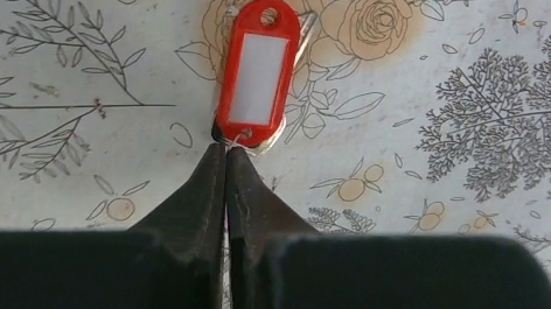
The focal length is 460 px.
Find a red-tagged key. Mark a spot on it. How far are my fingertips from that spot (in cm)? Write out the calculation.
Where the fingertips would meet: pixel (227, 157), depth ≈ 14.9 cm
Red-tagged key: pixel (265, 40), depth ≈ 14.3 cm
Ahead = object depth − fingertip depth = 14.3 − 14.9 = -0.6 cm
Right of the fingertips ≈ 1.2 cm
Down from the fingertips ≈ -3.8 cm
Total distance = √(ahead² + right² + down²) = √((-0.6)² + 1.2² + (-3.8)²) = 4.0 cm
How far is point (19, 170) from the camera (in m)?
0.141
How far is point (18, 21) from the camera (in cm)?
12.5
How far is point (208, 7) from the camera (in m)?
0.138
